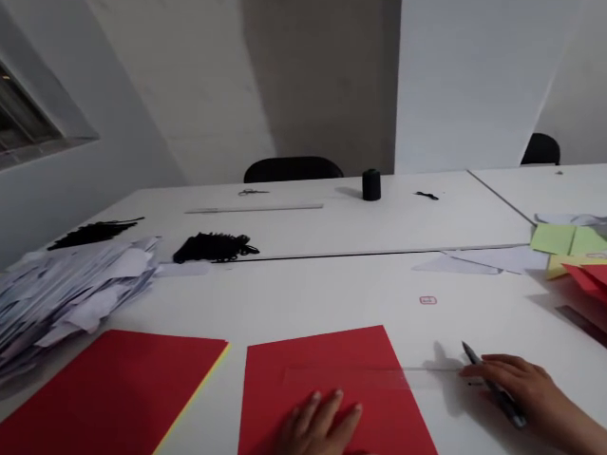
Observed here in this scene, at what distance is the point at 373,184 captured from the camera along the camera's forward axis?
87.9 cm

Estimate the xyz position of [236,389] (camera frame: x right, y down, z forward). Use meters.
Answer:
(-0.090, 0.282, 0.376)

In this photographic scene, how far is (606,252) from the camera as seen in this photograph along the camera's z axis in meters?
0.53

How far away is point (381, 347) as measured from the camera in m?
0.40

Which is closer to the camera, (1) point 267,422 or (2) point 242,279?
(1) point 267,422

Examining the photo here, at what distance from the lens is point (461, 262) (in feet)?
1.84

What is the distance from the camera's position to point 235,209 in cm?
96.3

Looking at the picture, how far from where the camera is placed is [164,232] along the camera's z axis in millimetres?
853

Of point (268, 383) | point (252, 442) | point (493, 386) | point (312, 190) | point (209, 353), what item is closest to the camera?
point (493, 386)

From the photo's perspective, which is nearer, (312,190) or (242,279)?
(242,279)

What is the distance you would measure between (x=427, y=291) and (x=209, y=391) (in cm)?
39.0

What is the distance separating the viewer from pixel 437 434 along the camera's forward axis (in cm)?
26.9

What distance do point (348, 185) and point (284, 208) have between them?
0.25 metres

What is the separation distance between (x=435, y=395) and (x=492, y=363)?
91 mm

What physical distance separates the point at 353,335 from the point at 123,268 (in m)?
0.40

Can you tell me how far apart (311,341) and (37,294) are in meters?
0.43

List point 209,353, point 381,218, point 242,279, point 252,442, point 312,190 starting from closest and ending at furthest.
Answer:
point 252,442, point 209,353, point 242,279, point 381,218, point 312,190

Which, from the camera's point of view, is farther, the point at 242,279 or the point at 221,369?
the point at 242,279

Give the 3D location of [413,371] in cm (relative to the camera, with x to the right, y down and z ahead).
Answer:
(14.6, 25.4, 35.0)

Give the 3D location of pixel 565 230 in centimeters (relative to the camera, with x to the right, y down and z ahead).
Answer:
(59.1, 0.1, 59.8)

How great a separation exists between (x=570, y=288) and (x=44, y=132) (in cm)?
195.6

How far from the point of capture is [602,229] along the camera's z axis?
576 millimetres

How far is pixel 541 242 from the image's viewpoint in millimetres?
579
